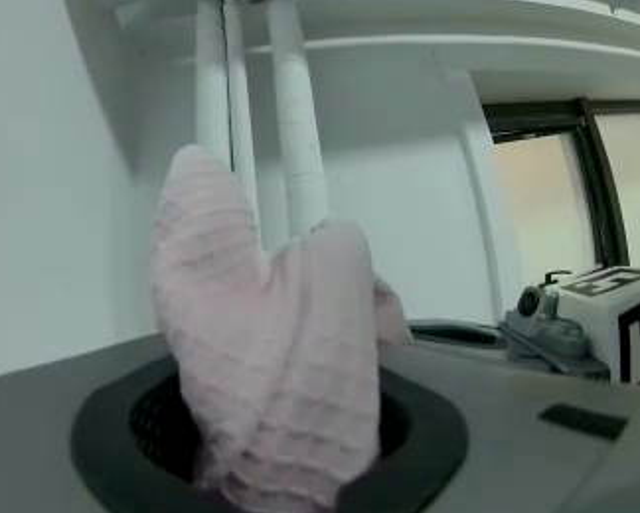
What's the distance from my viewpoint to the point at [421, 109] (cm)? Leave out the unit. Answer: 88.0
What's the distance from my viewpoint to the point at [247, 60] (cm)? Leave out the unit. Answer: 80.3
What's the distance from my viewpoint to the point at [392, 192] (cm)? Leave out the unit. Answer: 86.2
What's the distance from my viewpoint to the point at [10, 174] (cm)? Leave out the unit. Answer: 30.8
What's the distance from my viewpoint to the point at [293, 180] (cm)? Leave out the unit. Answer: 58.7
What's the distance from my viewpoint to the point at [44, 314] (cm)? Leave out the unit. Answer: 40.2
